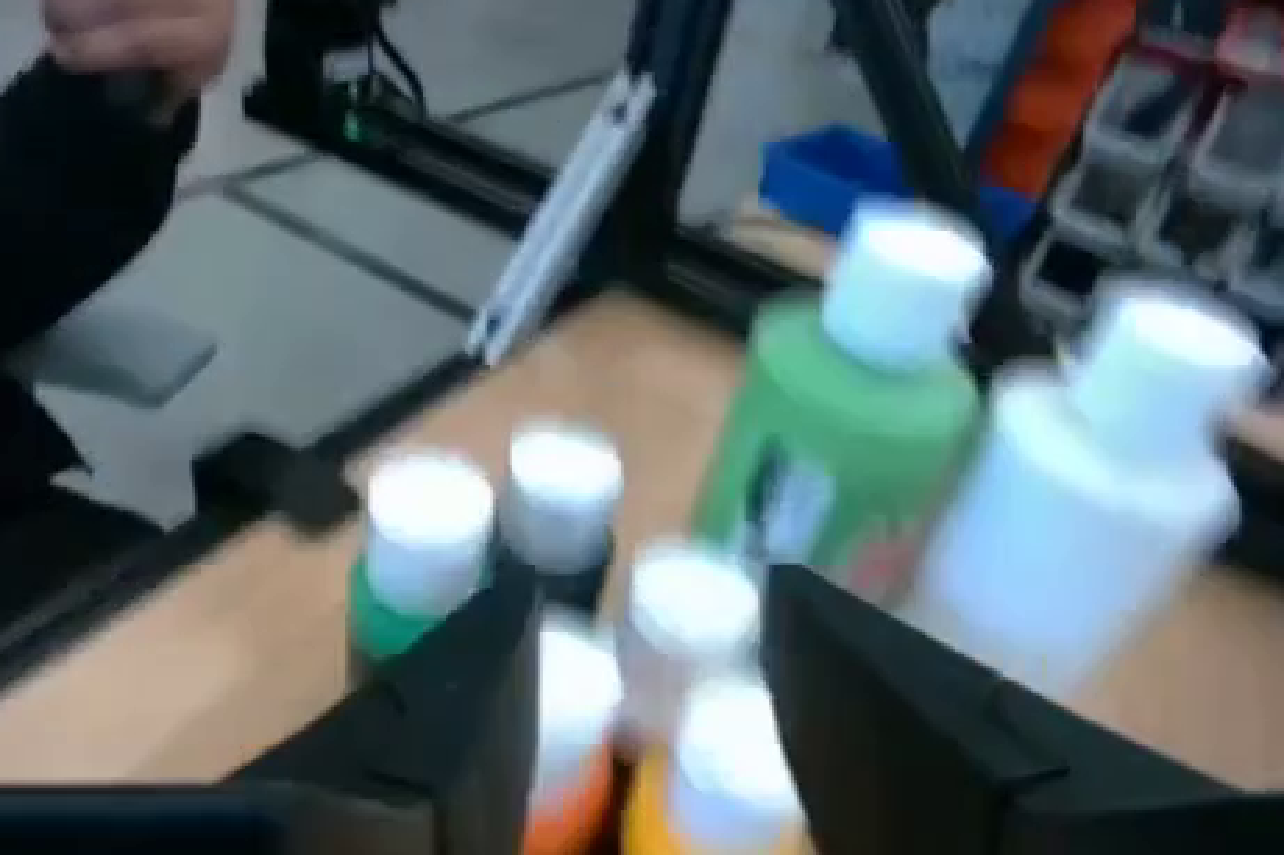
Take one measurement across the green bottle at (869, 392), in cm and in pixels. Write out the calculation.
Physical size ≈ 4.7 cm
Edges: (751, 352), (973, 427)
Apparent size = √((973 − 751)² + (427 − 352)²) = 234 px
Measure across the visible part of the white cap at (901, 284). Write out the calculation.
Physical size ≈ 2.8 cm
Edges: (834, 262), (971, 308)
Apparent size = √((971 − 834)² + (308 − 262)²) = 145 px
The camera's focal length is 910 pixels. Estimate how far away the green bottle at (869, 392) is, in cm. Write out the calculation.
Depth = focal length × physical size ÷ apparent size = 910 × 4.7 ÷ 234 = 18.3 cm
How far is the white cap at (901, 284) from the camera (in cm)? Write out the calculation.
Depth = focal length × physical size ÷ apparent size = 910 × 2.8 ÷ 145 = 17.6 cm
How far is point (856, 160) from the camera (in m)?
2.076
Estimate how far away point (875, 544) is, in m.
0.196
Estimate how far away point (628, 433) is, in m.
0.387
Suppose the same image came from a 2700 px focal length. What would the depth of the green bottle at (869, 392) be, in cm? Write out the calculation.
Depth = focal length × physical size ÷ apparent size = 2700 × 4.7 ÷ 234 = 54.2 cm
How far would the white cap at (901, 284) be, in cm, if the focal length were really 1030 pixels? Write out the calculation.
Depth = focal length × physical size ÷ apparent size = 1030 × 2.8 ÷ 145 = 19.9 cm
